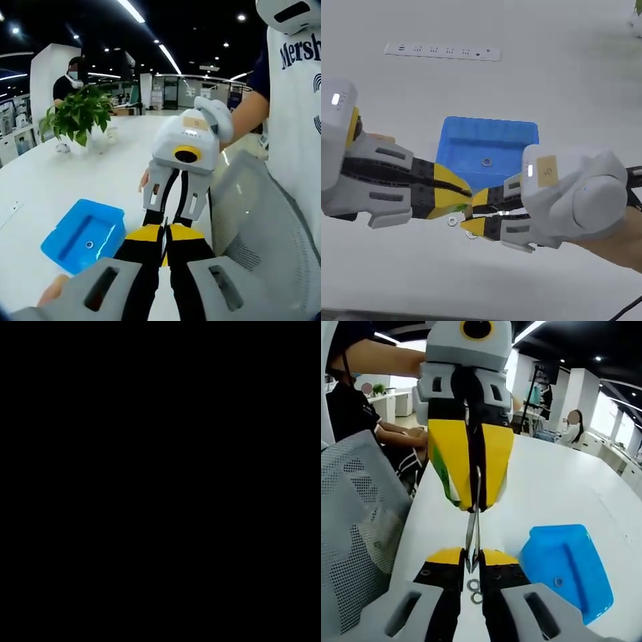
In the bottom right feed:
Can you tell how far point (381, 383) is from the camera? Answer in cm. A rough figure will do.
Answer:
Depth: 304 cm.
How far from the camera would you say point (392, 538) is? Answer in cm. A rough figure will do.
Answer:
22 cm, roughly.
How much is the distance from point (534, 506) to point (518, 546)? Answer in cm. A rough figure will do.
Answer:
approx 12 cm
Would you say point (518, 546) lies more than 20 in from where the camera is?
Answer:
No.
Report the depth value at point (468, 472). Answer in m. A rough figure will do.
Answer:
Its depth is about 0.07 m.
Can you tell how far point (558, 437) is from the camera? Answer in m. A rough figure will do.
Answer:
Roughly 1.98 m from the viewpoint.
